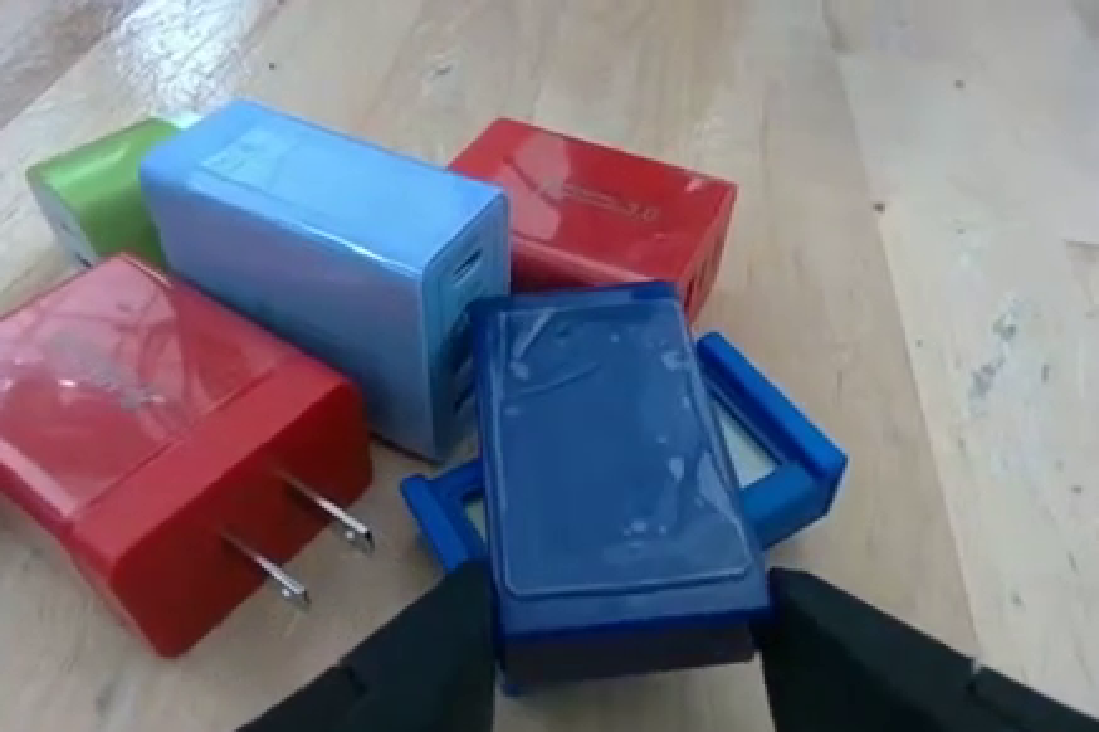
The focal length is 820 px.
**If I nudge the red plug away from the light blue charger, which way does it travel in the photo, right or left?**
Left

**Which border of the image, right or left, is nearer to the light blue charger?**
Left

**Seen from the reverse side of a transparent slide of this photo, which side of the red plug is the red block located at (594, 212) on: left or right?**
Left

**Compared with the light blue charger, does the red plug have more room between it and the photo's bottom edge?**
No

